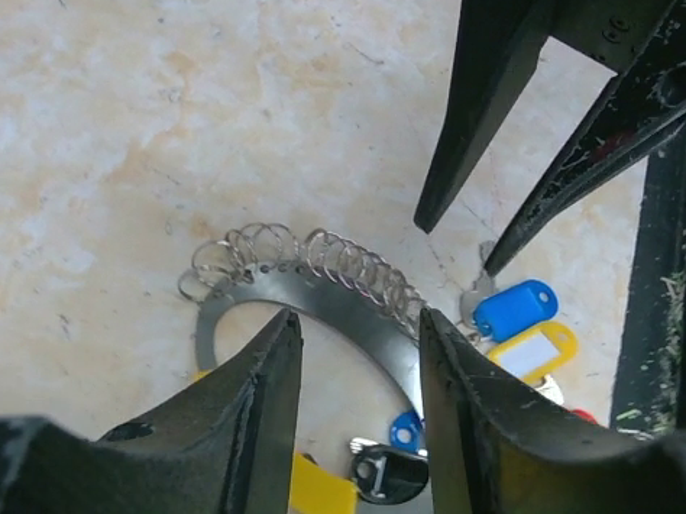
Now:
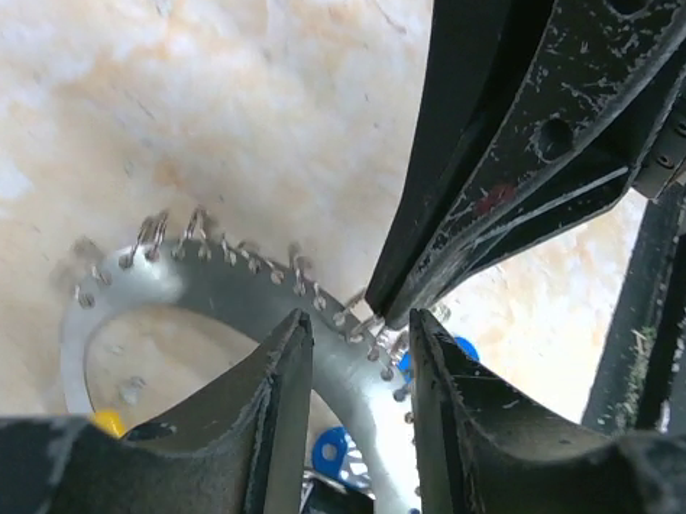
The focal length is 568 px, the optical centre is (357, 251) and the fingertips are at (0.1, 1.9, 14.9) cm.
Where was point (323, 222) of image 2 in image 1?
[339, 237]
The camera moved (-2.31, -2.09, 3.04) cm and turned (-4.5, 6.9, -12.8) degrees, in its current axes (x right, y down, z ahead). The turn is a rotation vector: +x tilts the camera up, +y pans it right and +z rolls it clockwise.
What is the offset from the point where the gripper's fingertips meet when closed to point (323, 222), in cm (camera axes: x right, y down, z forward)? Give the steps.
Match in image 1: (339, 237)
Lens distortion: small
Without the rotation = (339, 237) rotated by (4.5, -6.9, 12.8) degrees = (279, 181)
Parallax in x = 279 − 323 = -44 px
Pixels from centre = 279 − 357 = -78 px
Depth = (focal length × move right − pixels from centre × move ahead) / parallax = (568 × (-2.31) − (-78) × 3.04) / (-44) = (-1312.08 − (-237.12)) / (-44) = -1074.96 / (-44) = 24.4 cm
Right of the camera = (x − centre x) × depth / focal length = (323 − 357) × 24.4 / 568 = -1.5 cm
Down from the camera = (y − centre y) × depth / focal length = (222 − 251) × 24.4 / 568 = -1.2 cm
Offset = (right, down, depth) − fingertips = (-1.5, -1.2, 24.4) − (0.1, 1.9, 14.9) = (-1.6, -3.1, 9.5) cm
Between the fingers? no
